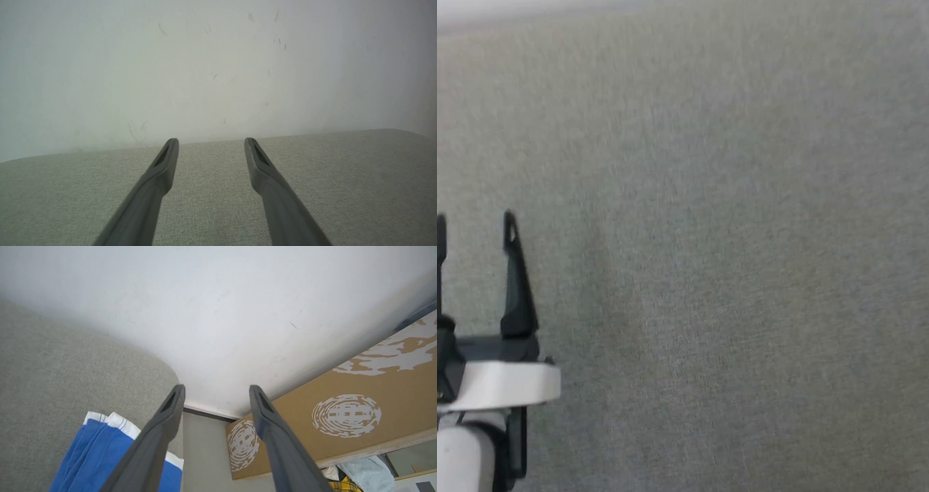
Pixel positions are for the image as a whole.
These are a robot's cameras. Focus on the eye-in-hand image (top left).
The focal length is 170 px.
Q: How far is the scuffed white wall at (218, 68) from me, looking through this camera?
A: 420 mm
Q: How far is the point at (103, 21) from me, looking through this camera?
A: 333 mm
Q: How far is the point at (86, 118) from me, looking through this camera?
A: 432 mm
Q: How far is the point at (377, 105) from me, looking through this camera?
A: 565 mm
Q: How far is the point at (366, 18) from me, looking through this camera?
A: 411 mm
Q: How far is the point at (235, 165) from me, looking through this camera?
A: 281 mm
